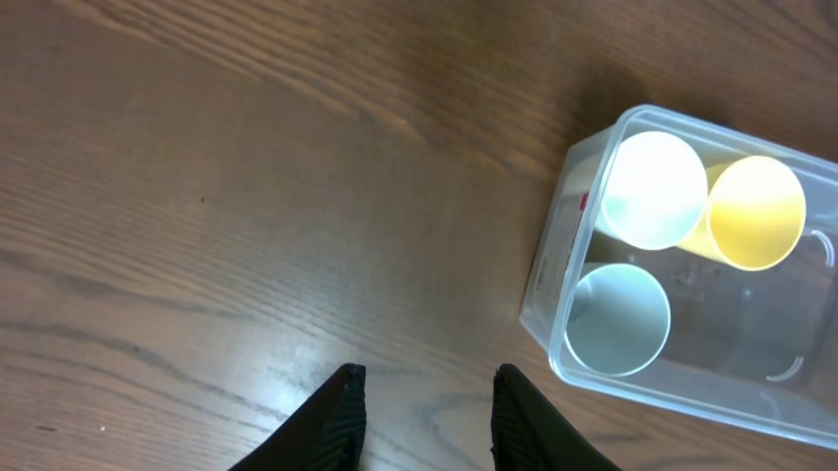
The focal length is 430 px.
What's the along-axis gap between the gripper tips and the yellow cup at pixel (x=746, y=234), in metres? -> 0.194m
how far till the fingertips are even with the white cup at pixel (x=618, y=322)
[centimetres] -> 19.4cm
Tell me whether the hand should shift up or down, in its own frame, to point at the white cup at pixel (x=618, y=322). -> Down
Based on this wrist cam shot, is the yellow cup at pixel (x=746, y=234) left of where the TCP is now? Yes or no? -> No
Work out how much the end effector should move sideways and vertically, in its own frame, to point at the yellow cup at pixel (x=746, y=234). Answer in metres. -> 0.227m right and 0.056m down
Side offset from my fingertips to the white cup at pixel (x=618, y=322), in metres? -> 0.152m right
